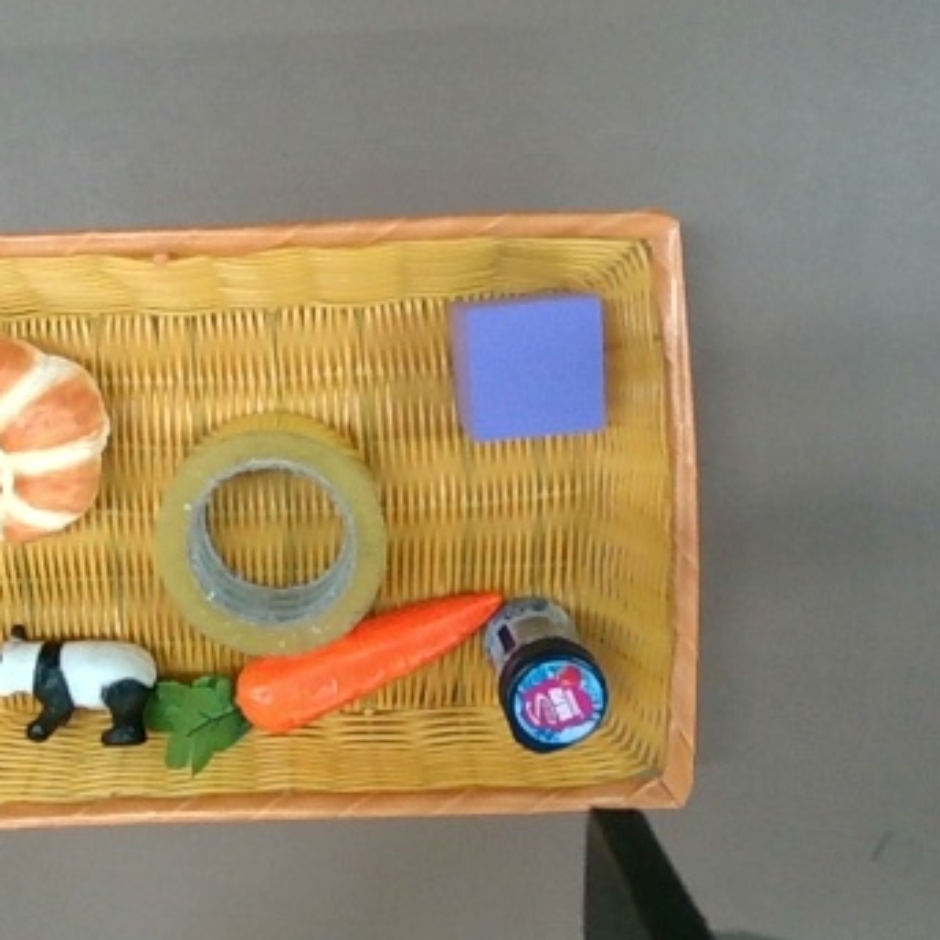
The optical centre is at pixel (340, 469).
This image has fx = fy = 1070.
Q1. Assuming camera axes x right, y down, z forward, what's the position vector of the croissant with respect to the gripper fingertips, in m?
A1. (-0.131, -0.090, 0.330)

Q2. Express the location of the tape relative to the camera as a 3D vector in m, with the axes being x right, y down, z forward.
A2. (-0.041, 0.074, 0.518)

